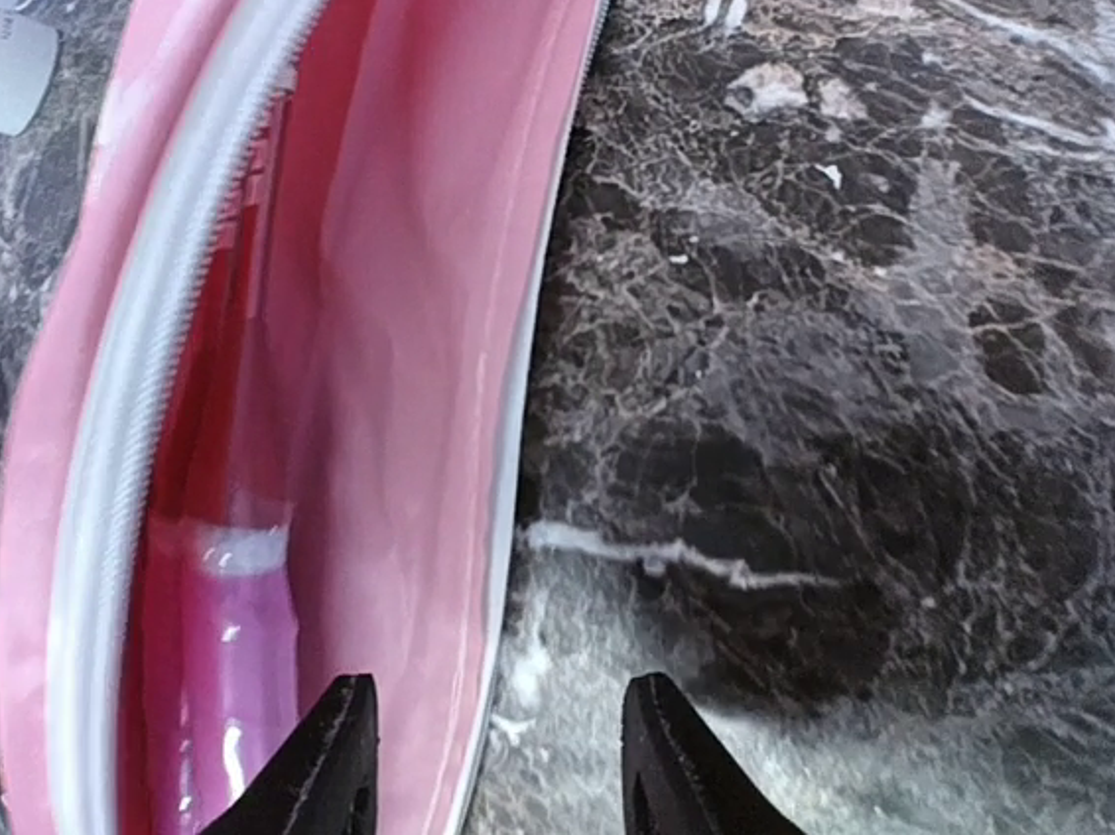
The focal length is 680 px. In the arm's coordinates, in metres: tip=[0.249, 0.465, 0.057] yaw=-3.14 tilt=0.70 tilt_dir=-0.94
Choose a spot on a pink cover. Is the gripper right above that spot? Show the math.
Pink cover: pixel (440, 67)
Spot straight below the gripper: (595, 632)
Gap right in the picture ~ -0.032 m
Gap up in the picture ~ 0.128 m
Picture right, in the arm's axes = (cos(yaw), sin(yaw)) = (cos(-3.14), sin(-3.14)) = (-1.000, -0.002)
Picture up, in the arm's axes = (-sin(yaw), cos(yaw)) = (0.002, -1.000)
Move = gap right * picture right + gap up * picture up = -0.032 * (-1.000, -0.002) + 0.128 * (0.002, -1.000) = (0.032, -0.128) m
Goal = tip + move = (0.249, 0.465) + (0.032, -0.128) = (0.281, 0.337) m
Distance to move = sqrt(0.032**2 + (-0.128)**2) = 0.132 m
Lined up (within 0.02 m)? 0.132 >= 0.02, so no
